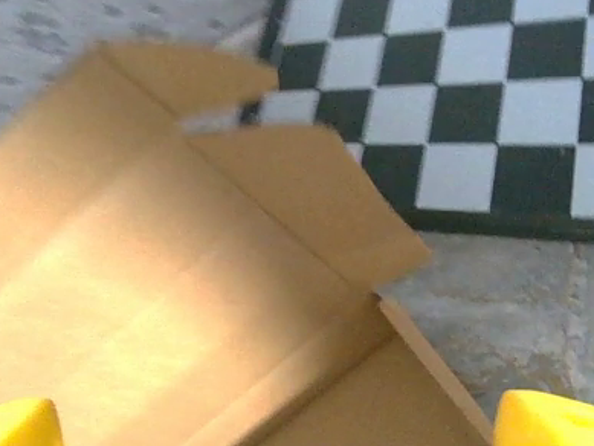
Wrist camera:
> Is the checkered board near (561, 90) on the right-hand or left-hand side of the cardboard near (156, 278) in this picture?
right
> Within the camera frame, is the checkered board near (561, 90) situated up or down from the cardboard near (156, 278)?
up
